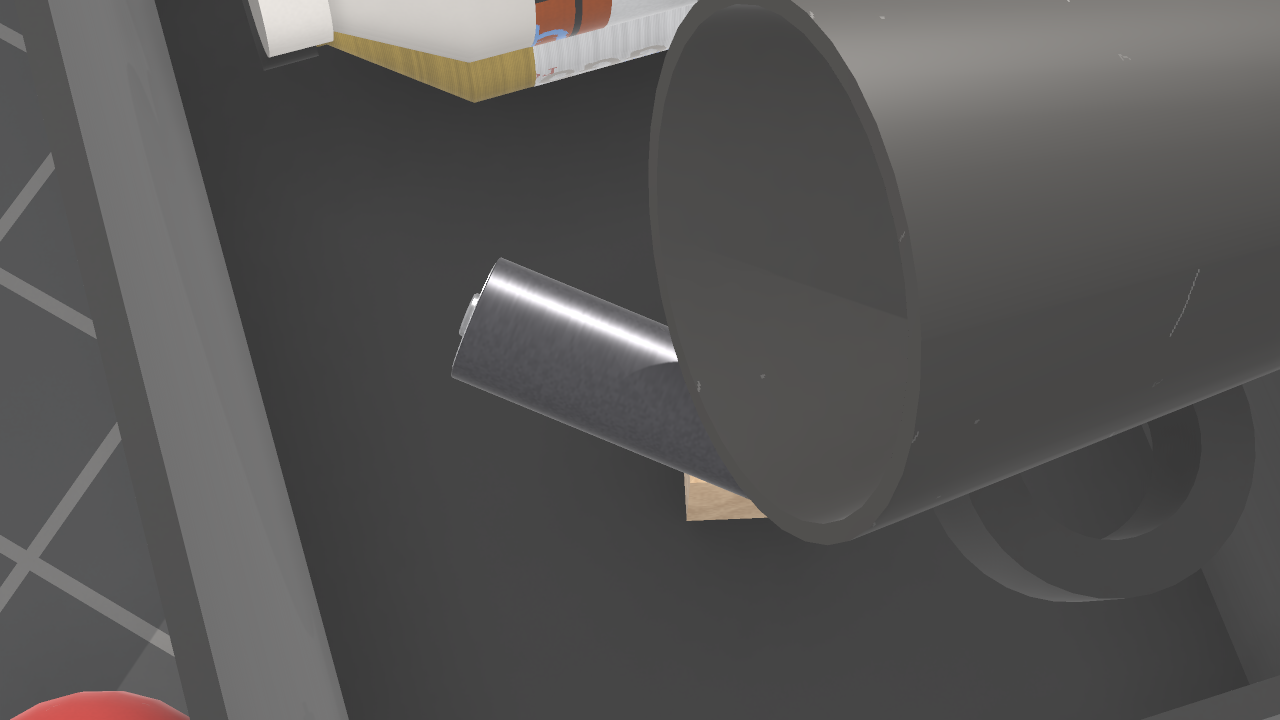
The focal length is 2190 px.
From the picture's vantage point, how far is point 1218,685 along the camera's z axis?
1.580ft

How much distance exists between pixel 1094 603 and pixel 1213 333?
0.658ft

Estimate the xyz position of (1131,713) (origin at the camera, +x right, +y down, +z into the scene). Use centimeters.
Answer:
(10.8, 7.8, 47.9)

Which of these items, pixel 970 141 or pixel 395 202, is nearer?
pixel 970 141

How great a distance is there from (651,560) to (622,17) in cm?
12.5

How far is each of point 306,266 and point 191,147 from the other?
0.039 meters

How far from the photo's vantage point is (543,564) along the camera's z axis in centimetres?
49.0

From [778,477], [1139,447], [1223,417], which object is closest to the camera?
[778,477]

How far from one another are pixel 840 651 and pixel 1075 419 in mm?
200

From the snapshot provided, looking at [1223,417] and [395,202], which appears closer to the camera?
[1223,417]

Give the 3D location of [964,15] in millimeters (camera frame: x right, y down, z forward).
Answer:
(43, -45, 288)

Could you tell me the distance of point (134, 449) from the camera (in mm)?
271

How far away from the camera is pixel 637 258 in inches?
20.34

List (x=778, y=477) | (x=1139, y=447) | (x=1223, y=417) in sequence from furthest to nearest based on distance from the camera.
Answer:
(x=1139, y=447)
(x=1223, y=417)
(x=778, y=477)

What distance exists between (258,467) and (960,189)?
20.0 cm

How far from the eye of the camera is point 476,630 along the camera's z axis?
0.485 metres

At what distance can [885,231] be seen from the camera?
0.344 m

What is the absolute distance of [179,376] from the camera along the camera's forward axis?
32.3 centimetres

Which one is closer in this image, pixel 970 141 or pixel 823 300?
pixel 970 141

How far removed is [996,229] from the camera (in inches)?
10.70

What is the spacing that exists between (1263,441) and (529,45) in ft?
0.546

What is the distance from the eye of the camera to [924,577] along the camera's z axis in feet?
1.607

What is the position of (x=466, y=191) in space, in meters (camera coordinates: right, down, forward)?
(-0.041, -0.040, 0.523)
